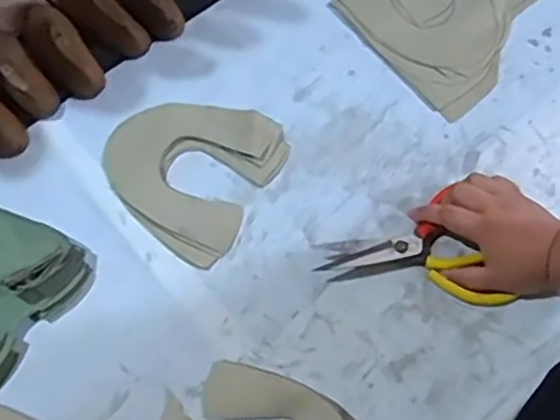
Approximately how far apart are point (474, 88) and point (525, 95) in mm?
56

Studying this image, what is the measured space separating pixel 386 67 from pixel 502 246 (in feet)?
0.834

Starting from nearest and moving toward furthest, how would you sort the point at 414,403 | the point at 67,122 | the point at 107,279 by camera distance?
the point at 414,403 → the point at 107,279 → the point at 67,122

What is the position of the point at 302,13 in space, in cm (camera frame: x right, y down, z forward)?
(2.8, -22.9, 80.8)

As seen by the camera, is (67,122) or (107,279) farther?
(67,122)

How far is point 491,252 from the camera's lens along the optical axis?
628mm

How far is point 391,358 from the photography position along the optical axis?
0.641m

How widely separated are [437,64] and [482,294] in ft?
0.866

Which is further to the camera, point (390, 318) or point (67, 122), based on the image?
point (67, 122)

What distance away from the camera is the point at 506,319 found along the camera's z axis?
636 millimetres

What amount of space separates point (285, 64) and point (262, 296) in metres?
0.267

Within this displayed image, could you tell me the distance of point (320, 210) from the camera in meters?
0.706

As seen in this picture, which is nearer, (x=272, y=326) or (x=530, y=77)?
(x=272, y=326)

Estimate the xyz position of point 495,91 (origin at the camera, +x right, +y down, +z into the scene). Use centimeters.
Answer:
(23.6, -13.0, 73.6)

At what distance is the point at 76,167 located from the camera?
750 millimetres

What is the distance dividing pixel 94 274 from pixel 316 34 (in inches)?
13.96

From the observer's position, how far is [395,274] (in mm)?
669

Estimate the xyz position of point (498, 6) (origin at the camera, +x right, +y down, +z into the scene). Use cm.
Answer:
(25.1, -23.3, 77.0)

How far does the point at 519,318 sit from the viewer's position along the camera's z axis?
0.634 m

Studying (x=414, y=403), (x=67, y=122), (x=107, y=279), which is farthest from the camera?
(x=67, y=122)

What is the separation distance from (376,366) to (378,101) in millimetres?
286

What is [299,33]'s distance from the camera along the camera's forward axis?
796mm

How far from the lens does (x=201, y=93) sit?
30.15 inches
